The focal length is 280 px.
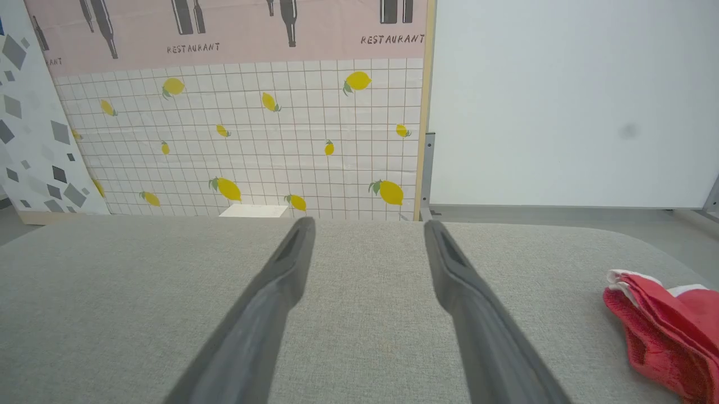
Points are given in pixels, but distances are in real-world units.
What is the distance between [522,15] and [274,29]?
2.472 ft

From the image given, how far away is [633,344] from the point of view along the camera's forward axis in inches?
8.48

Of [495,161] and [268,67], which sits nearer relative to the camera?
[268,67]

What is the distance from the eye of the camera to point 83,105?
954mm

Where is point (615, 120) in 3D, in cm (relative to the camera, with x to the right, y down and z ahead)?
(88.3, -27.4, 92.0)

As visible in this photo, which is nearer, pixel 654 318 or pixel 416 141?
pixel 654 318

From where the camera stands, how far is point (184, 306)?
282mm

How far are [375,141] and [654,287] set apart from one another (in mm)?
737

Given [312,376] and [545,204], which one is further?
[545,204]

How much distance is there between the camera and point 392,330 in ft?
0.811

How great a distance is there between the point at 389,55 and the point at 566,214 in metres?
0.925

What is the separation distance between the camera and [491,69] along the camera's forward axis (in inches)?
35.80

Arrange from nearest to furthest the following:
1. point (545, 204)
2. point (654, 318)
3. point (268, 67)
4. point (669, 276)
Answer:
point (654, 318), point (669, 276), point (268, 67), point (545, 204)

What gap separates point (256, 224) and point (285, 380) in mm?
288

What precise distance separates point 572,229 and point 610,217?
0.934 m

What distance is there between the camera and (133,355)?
232 mm

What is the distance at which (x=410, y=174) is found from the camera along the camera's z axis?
0.917 m

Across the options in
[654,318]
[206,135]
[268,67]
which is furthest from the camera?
[206,135]

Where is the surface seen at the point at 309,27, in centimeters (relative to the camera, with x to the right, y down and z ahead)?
(-13.8, -49.4, 78.2)

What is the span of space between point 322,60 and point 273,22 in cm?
17.2

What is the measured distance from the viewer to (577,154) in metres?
0.986

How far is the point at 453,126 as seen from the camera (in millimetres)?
1001

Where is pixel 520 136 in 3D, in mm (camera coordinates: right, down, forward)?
(583, -230, 987)
